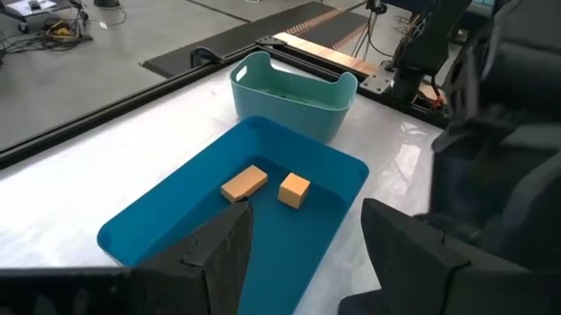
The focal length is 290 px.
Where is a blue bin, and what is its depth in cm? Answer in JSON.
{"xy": [326, 97], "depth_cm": 55.9}
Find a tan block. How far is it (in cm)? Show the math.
Location: (250, 179)
Edges: (225, 197), (263, 171)
Size in the image = √((263 − 225)² + (197 − 171)²) = 46 px
Real size ≈ 6.4 cm
Distance from the camera = focal length × real size ÷ size in the image = 290 × 6.4 ÷ 46 = 40.3 cm
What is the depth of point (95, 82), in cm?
206.2
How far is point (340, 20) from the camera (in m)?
3.650
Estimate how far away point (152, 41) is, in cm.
265.2
